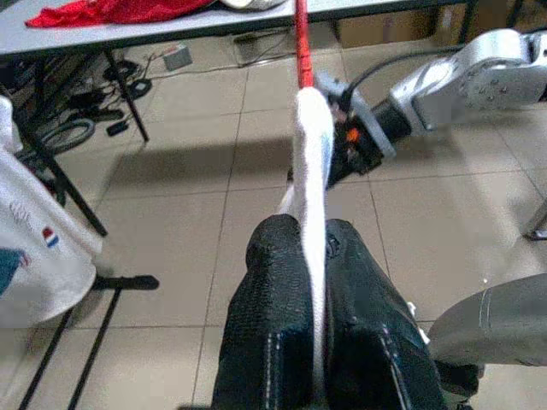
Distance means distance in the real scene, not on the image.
Input: Measure the point at (501, 97) to the point at (455, 363), straight line.
Output: Approximately 15.7 in.
Input: Compared with the point at (120, 298), is the point at (455, 363) farther from the camera? (yes/no)
Output: no
Input: So how far away from us is the point at (501, 97) in this picture?
Output: Roughly 12.1 in from the viewpoint.
Input: Please tell me the depth of the point at (21, 393) as seen from the camera.
Output: That's 35.8 in.
Input: Find the distance between the point at (185, 321) and the camera.
Output: Roughly 39.0 in.
Input: whats closer to the camera the point at (89, 277) or the point at (262, 255)
Output: The closer one is the point at (262, 255).
